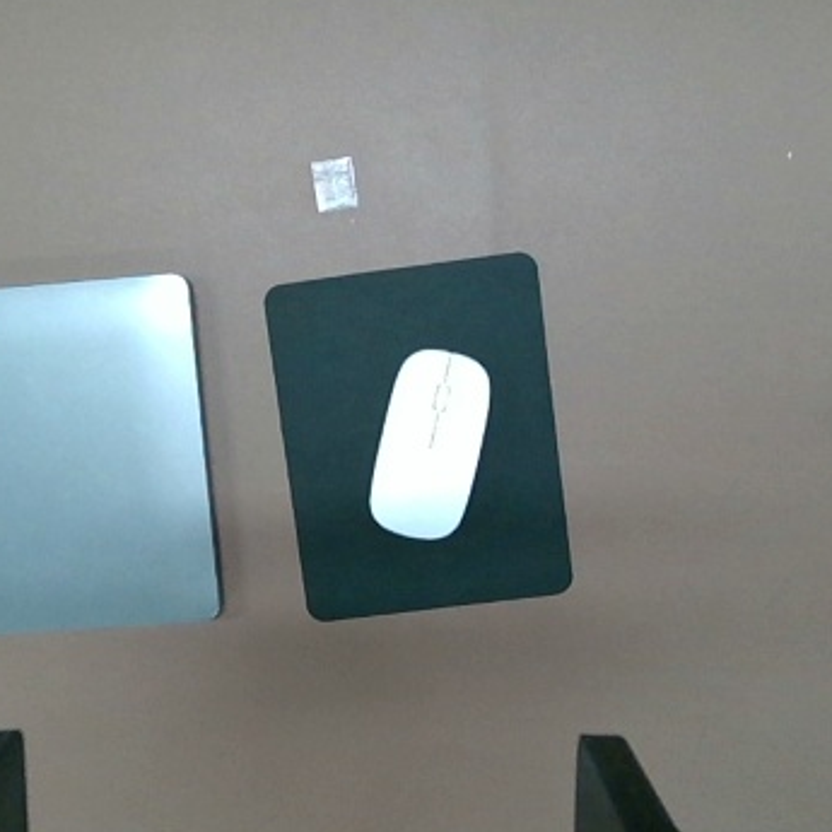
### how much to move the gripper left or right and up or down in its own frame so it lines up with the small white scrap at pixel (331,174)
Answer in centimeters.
You'd move 1 cm left and 16 cm up.

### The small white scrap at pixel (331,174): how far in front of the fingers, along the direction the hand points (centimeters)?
41 cm ahead.

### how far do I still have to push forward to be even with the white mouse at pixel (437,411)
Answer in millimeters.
Looks like 404 mm.

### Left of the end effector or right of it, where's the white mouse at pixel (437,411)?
Should be right.

